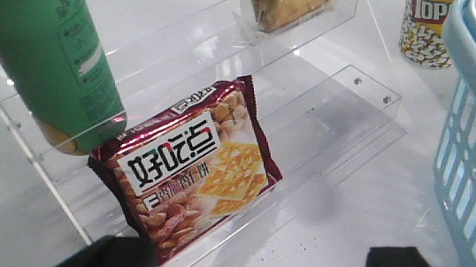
How far away does the maroon-edged snack packet sit from the point where this was shot? In this image, the depth of the maroon-edged snack packet is roughly 345 millimetres.
Please work out how wide the maroon-edged snack packet is. Width-wise, the maroon-edged snack packet comes in at 134 millimetres.
Tell me how far it is between the green bottle at (39, 29) and the maroon-edged snack packet at (184, 169). From the green bottle at (39, 29) to the maroon-edged snack packet at (184, 169) it is 137 millimetres.
